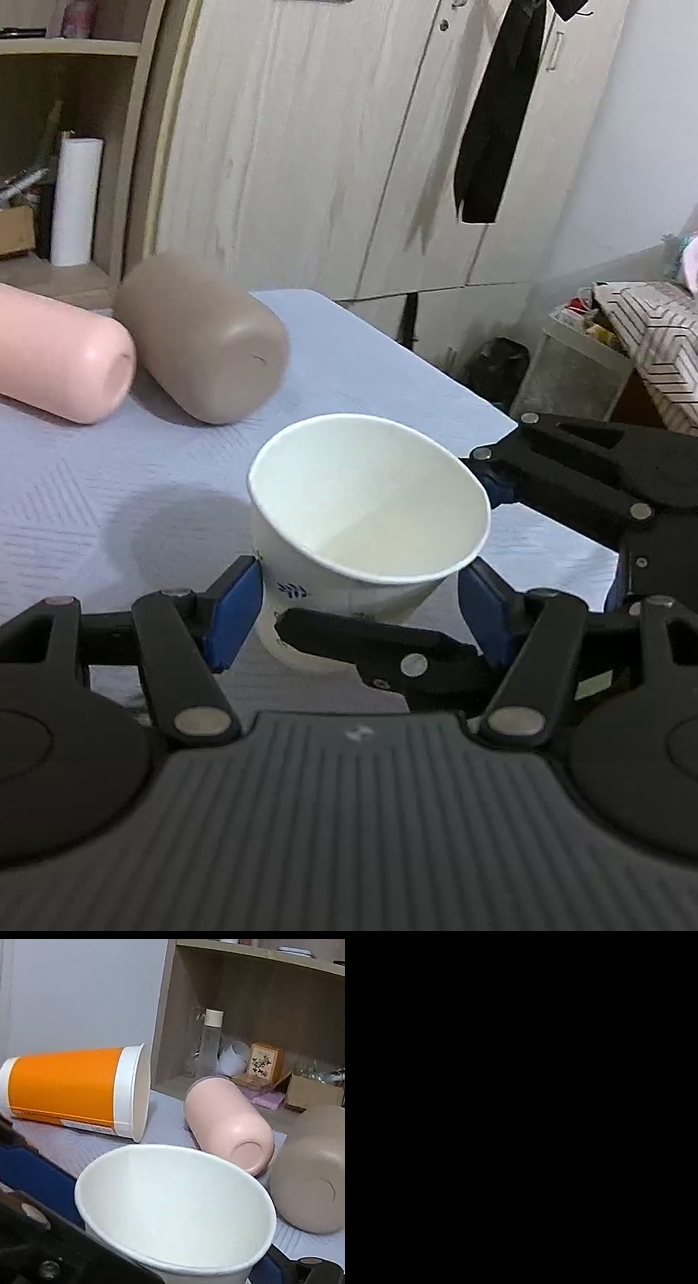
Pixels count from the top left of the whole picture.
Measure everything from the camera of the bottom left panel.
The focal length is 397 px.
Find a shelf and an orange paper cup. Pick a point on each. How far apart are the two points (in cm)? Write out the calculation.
Shelf: pixel (295, 962), depth ≈ 62.1 cm
Orange paper cup: pixel (77, 1093), depth ≈ 33.9 cm
Difference in the image plane ≈ 41.9 cm
Depth difference = 62.1 - 33.9 = 28.2 cm
Total distance = sqrt(difference in the image plane^2 + depth difference^2) = sqrt(41.9^2 + 28.2^2) = 50.5 cm
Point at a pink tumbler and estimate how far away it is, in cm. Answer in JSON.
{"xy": [228, 1127], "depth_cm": 32.0}
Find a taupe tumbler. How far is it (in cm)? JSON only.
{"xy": [324, 1177], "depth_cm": 25.8}
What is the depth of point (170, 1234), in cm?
15.9
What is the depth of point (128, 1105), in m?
0.330
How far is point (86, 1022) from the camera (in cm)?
125.8
